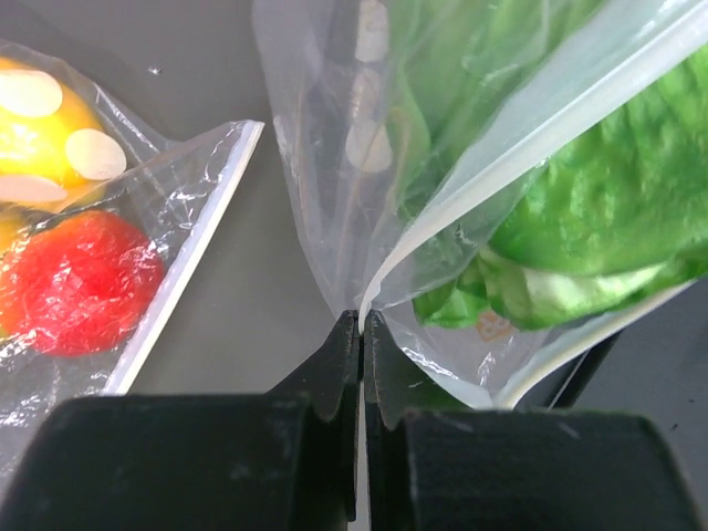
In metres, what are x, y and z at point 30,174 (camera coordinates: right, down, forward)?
(-0.157, -0.044, 0.204)

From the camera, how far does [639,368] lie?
27.4 cm

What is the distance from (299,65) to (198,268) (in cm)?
14.1

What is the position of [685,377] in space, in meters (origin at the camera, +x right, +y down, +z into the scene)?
(0.208, 0.071, 0.273)

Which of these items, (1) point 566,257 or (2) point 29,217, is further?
(2) point 29,217

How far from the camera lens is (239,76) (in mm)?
272

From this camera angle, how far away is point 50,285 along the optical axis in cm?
19.6

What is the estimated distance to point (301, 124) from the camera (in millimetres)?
265

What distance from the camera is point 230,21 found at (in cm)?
27.1

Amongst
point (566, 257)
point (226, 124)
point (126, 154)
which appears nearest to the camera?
point (566, 257)

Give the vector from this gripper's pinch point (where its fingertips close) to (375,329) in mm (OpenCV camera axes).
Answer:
(4, -1, -21)

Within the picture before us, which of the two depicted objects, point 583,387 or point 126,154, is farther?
point 583,387

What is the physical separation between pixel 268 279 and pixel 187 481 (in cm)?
24.8

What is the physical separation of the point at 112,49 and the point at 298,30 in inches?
4.67

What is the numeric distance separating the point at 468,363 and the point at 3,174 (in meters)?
0.263

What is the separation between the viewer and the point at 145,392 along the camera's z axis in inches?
10.83

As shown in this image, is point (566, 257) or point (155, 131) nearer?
point (566, 257)

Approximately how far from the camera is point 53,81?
0.222 metres

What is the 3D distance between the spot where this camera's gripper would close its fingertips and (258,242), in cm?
14.5

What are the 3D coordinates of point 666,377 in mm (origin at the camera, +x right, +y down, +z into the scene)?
(196, 71, 274)

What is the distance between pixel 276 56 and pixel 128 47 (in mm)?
94

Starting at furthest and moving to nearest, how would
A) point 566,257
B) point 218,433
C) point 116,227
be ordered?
1. point 116,227
2. point 566,257
3. point 218,433

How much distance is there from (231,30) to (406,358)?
0.257 metres

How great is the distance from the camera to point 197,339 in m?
0.275

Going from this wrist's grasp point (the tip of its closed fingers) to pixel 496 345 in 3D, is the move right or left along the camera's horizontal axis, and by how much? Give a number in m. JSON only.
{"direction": "right", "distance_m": 0.083}

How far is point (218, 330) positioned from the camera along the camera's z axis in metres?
0.275

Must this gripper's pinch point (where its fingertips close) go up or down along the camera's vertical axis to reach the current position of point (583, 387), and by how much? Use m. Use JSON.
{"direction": "down", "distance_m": 0.060}
